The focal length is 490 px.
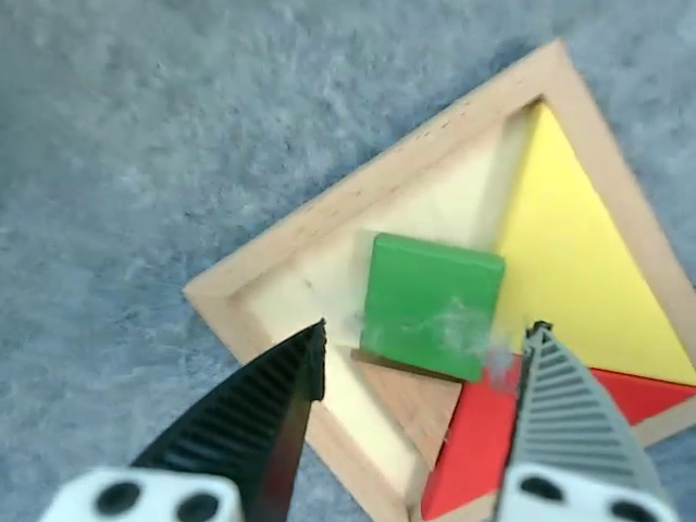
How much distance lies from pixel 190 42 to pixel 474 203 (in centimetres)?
8.8

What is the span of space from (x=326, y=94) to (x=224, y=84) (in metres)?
0.03

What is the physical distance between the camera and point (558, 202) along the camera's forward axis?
129mm

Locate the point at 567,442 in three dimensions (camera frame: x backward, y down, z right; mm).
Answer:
(-83, 31, 37)

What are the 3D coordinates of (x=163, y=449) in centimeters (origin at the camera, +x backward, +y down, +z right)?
(-8.4, 3.2, -3.1)

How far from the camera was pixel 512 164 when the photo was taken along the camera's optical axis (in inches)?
5.21

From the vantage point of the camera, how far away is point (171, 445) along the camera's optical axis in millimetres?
85

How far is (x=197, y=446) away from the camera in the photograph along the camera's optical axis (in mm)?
86

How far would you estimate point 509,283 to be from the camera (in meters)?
0.14

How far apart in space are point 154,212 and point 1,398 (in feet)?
0.30

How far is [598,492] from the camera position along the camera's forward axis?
0.07 metres

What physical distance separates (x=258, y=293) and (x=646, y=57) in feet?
0.41

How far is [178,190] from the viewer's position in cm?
14.4

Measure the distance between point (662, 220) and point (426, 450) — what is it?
9.8cm

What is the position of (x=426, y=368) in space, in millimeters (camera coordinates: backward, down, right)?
(-142, 31, 23)

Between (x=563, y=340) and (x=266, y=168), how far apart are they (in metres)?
0.10

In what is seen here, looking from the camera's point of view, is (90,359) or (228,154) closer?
(228,154)

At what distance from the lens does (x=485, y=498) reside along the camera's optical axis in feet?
0.53

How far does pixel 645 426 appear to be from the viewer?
0.493 ft

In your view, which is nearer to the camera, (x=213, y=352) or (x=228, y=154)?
(x=228, y=154)
